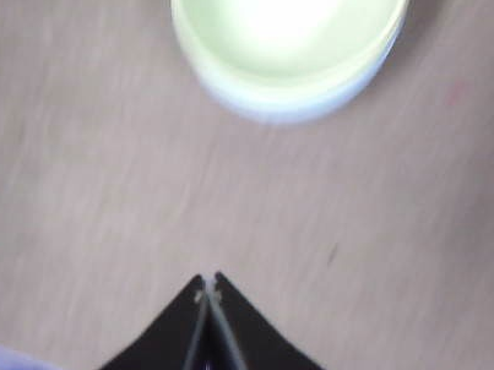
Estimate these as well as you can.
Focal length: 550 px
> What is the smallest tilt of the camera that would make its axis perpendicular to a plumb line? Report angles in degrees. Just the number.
76
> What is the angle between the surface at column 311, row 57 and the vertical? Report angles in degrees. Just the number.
46
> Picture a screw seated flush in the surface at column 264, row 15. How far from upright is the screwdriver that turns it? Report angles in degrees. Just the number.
12
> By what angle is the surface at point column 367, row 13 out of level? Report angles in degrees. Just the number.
63
